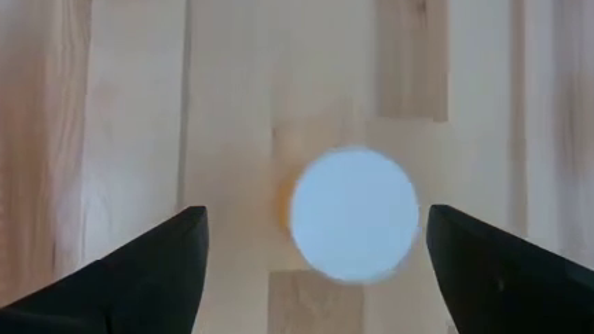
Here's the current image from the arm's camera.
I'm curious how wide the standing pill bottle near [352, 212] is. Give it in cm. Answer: Around 4.5 centimeters across.
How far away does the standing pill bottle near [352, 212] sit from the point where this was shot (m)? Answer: About 0.151 meters from the camera.
